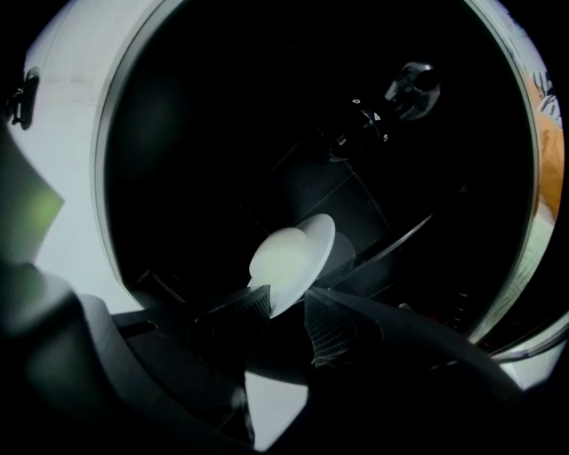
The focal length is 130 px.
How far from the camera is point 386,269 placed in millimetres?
360

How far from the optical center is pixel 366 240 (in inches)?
12.51

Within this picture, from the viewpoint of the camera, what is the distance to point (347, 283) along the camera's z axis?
40.4 cm

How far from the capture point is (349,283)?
40.2 centimetres

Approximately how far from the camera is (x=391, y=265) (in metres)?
0.35

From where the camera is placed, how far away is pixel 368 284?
395 mm

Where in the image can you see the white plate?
(306, 244)

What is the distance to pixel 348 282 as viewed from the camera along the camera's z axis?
0.40 metres
